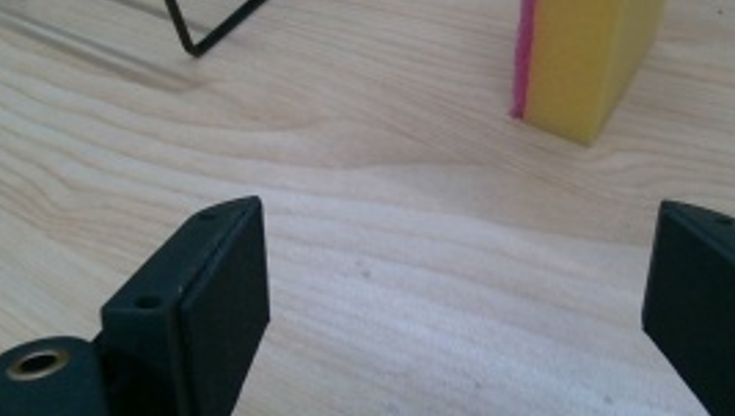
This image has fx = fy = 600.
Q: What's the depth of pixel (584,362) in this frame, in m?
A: It's 0.155 meters away.
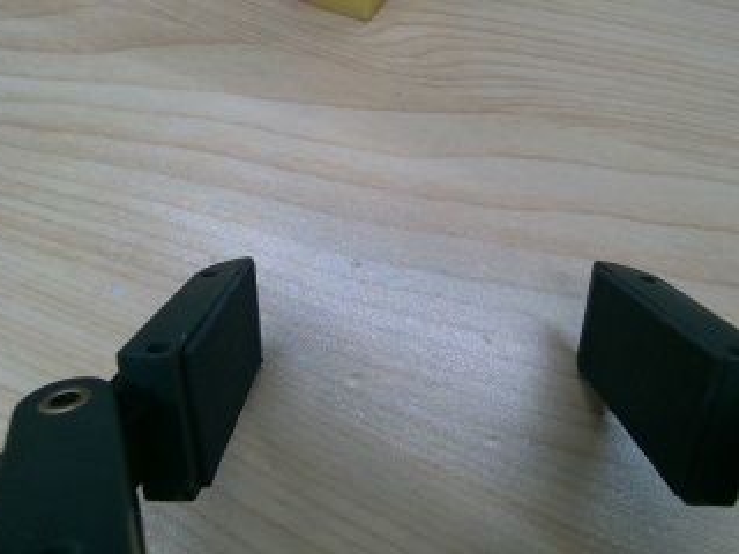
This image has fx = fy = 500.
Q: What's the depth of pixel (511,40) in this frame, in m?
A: It's 0.155 meters away.
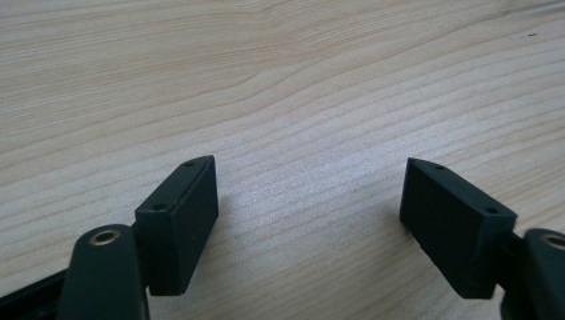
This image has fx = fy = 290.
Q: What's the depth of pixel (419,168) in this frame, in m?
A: It's 0.086 meters away.
